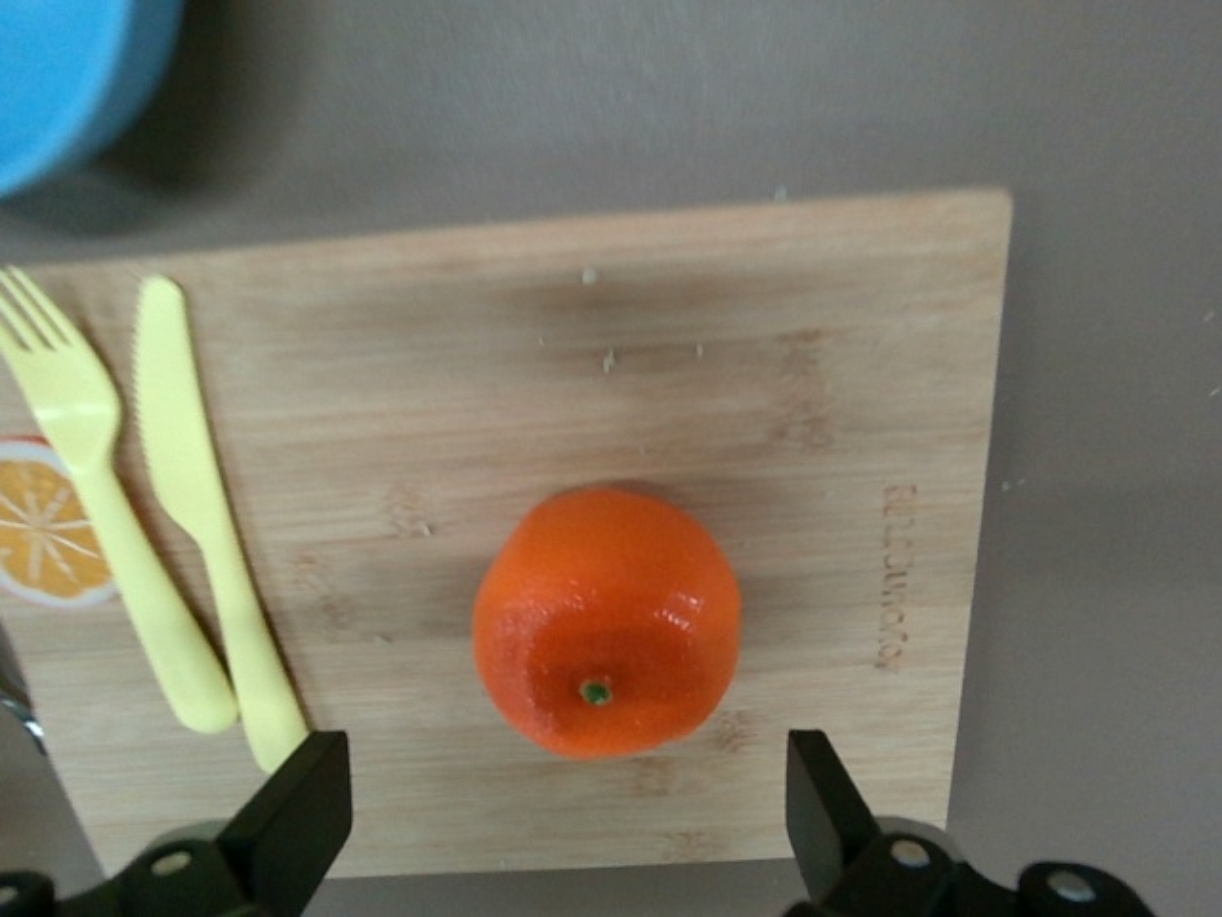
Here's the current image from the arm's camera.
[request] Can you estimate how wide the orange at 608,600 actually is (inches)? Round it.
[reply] 3
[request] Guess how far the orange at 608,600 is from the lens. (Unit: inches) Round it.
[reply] 7
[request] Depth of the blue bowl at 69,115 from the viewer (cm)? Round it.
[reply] 15
